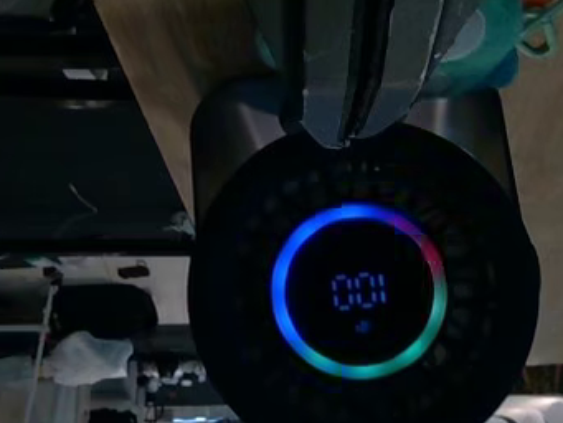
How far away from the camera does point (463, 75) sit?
269 millimetres

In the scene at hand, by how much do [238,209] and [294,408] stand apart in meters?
0.087

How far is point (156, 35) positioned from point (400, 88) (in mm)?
230

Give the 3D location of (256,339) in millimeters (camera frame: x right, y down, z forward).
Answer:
(-10, 54, 280)

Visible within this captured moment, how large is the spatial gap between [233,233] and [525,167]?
0.803 feet

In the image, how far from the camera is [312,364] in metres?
0.280

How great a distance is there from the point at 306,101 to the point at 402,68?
0.015m

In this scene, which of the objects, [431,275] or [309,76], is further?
[431,275]

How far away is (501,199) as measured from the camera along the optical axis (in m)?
0.267

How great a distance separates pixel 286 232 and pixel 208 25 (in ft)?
0.317

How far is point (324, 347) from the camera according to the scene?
0.280 metres

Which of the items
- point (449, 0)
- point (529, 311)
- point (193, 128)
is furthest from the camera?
point (193, 128)

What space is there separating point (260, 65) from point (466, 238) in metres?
0.129

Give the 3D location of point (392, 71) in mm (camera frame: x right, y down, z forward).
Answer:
(14, -18, 84)

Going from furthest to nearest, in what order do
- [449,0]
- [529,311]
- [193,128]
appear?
[193,128] → [529,311] → [449,0]

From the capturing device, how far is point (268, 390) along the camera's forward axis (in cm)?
27.8

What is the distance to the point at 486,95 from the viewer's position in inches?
11.77

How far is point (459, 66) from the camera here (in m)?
0.263

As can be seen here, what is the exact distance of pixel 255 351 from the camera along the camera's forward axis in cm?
27.9

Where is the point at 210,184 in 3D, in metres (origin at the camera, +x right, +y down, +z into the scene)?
(-0.033, -0.013, 0.310)

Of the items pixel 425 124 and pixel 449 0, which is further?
pixel 425 124

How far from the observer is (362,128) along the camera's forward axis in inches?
3.84

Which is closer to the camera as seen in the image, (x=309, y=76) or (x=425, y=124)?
(x=309, y=76)
